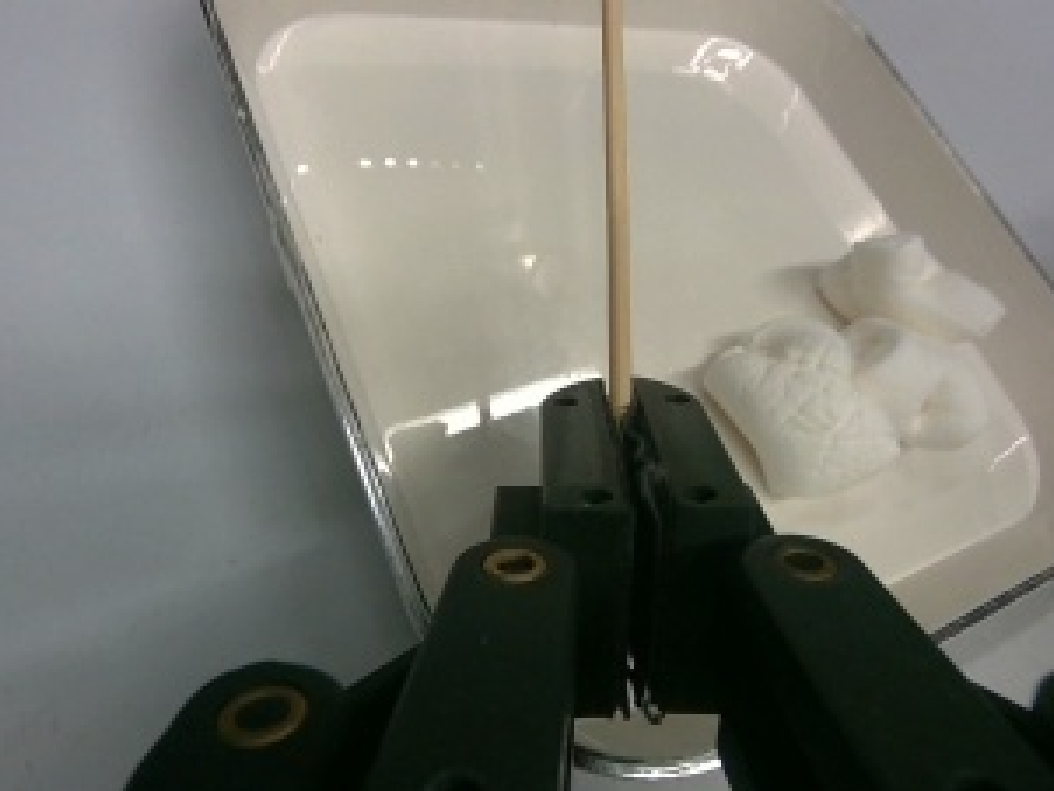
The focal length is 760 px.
Would a person carrying the white tray at (x=414, y=103) over to the white marshmallow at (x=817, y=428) have to move it toward the right or the left side of the photo?
Right.
Which direction in the image, down or up, should the white tray at (x=414, y=103) be moved toward the white marshmallow?
Down.
Is the white marshmallow less broad than 0.3 inches? Reply YES or NO.
NO.
